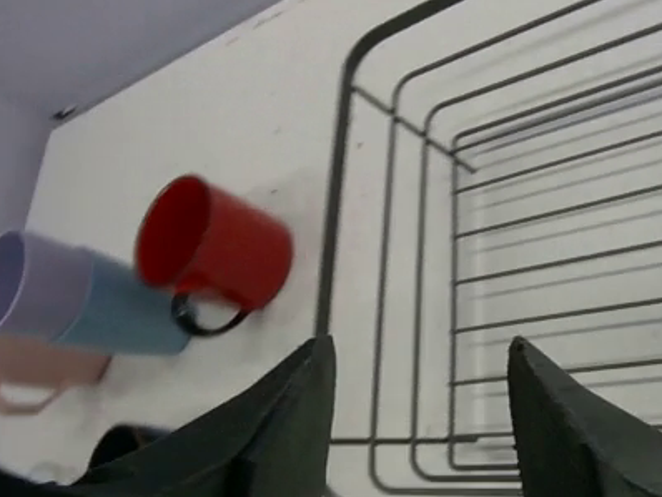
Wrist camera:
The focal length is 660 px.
The point at (x=513, y=306) is it farther from camera than the point at (x=30, y=459)? Return JSON. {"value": false}
How much more distant than the point at (x=228, y=90) is the point at (x=105, y=190)? Give it in cm. No need to be exact. Return JSON. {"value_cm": 11}
Give me the depth of the point at (x=243, y=303). Give it in cm. No need to be exact. Return JSON. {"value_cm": 51}
Straight-line distance, the point at (x=243, y=303) to the point at (x=513, y=306)? Give it in cm. No need to be exact. Return JSON. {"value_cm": 22}
The point at (x=268, y=275) or the point at (x=300, y=439): which one is nearer the camera? Return JSON. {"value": "point at (x=300, y=439)"}
How much distance lies between the point at (x=228, y=90) and the point at (x=300, y=439), point to point? Give it in cm. No need to be exact. Return JSON. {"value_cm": 60}
